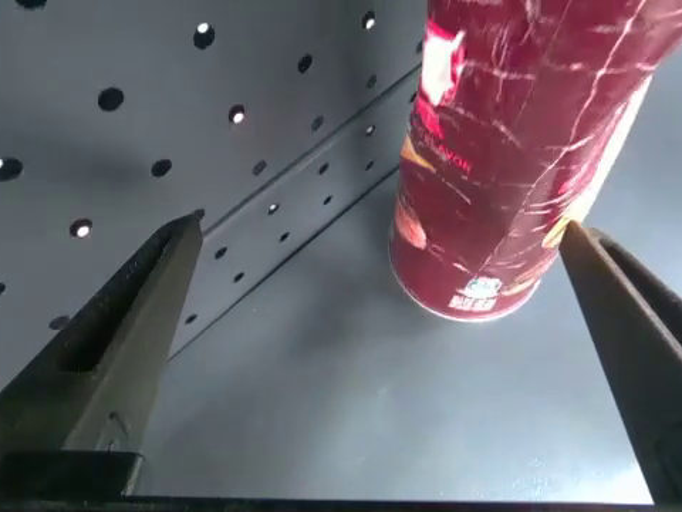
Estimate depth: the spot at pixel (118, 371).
8.1 centimeters.
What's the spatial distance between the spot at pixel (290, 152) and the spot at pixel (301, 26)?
4.3 centimeters.
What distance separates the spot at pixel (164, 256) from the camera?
10.4 centimeters.
